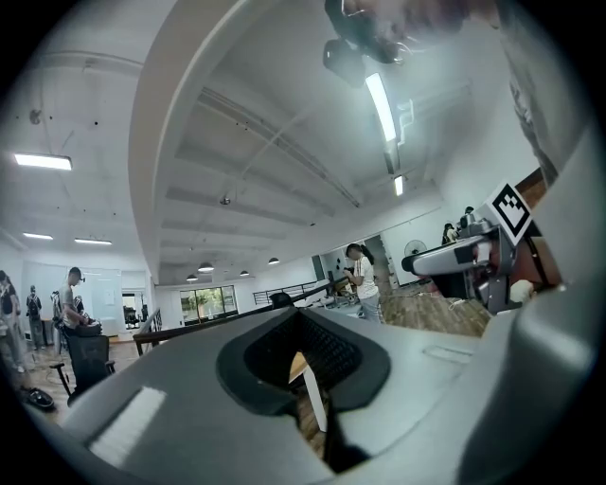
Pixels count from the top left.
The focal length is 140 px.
camera proximity point (206, 213) vs point (362, 272)	Point (362, 272).
point (279, 301) depth (from camera)	159 cm.
camera-to-point (405, 296) distance	359 cm.
point (216, 234) depth	511 cm.
depth to point (222, 123)	172 cm.
